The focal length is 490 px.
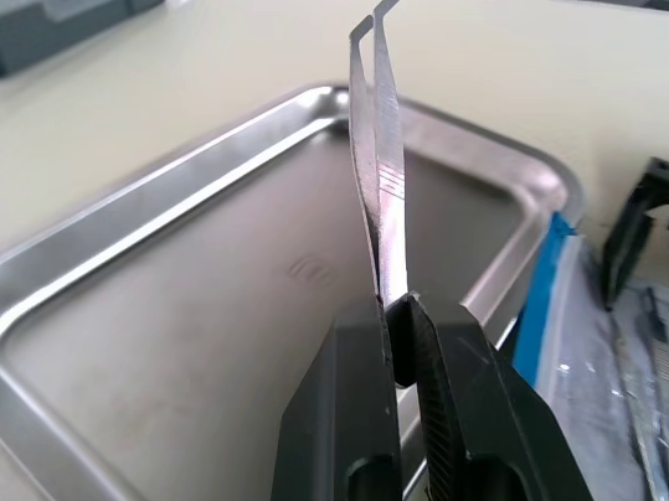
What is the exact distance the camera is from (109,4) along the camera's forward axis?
1.659 feet

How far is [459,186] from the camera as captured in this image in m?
0.311

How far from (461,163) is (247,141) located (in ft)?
0.463

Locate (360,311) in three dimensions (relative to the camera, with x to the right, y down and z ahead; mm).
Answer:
(4, 11, 83)

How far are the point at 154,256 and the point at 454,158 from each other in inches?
7.81

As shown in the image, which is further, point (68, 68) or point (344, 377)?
point (68, 68)

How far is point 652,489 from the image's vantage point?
0.574ft

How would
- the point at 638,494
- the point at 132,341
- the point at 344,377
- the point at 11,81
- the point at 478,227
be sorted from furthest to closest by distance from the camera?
the point at 11,81 → the point at 478,227 → the point at 132,341 → the point at 638,494 → the point at 344,377

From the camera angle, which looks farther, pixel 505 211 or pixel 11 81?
pixel 11 81

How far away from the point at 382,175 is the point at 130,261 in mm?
200

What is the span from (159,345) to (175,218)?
87 millimetres

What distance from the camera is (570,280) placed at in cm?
23.7

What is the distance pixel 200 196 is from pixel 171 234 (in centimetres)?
3.3

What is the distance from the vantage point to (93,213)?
25.8 cm

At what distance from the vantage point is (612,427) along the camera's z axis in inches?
7.55

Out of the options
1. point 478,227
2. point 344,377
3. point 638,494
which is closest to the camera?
point 344,377

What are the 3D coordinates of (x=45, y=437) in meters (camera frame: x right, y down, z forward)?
(-0.114, 0.074, 0.193)

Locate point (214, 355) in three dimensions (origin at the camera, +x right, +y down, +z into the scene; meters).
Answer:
(-0.055, 0.048, 0.223)

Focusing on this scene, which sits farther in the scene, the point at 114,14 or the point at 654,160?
the point at 114,14

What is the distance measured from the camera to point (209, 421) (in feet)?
0.655

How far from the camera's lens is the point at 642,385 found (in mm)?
206

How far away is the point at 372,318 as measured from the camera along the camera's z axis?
81 mm

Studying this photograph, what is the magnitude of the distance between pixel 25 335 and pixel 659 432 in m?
0.280
